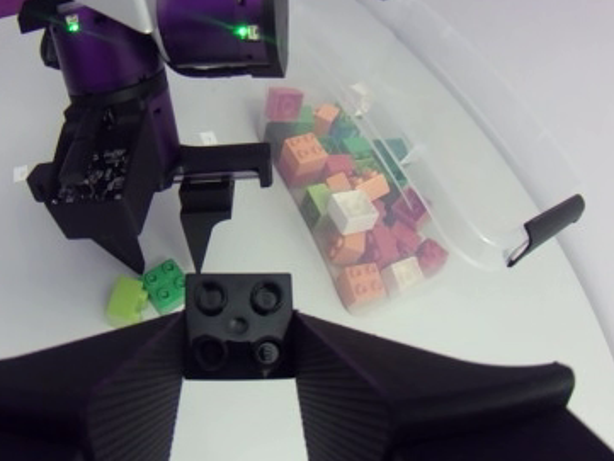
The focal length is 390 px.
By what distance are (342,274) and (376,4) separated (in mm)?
272

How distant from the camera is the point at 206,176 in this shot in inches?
8.61

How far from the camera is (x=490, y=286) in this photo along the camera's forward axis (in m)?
0.414

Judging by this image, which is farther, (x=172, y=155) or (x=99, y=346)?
(x=172, y=155)

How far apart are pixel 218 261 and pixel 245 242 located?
1.24 inches

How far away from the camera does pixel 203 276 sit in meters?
0.102

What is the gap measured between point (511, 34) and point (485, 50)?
59mm

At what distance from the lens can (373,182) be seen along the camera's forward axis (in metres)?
0.249

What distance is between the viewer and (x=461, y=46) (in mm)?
327

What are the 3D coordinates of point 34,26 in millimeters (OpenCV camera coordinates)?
(-136, -107, 143)

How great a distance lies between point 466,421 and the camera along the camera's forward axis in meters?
0.041

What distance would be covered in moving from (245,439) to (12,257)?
240mm

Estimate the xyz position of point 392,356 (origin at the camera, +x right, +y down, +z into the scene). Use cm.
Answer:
(1.5, 2.2, 6.4)

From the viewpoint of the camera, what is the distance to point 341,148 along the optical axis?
0.270 m

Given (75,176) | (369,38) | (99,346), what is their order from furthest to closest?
(369,38) → (75,176) → (99,346)

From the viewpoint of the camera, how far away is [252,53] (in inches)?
5.89

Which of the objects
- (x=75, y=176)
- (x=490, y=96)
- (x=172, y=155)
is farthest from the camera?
(x=490, y=96)

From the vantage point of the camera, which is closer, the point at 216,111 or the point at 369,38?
the point at 369,38

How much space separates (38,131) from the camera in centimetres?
32.3

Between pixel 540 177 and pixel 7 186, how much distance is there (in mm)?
484

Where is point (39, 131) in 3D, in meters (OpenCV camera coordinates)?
(-0.275, -0.104, 0.324)

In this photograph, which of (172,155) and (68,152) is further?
(172,155)

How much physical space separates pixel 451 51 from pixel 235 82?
0.862 ft
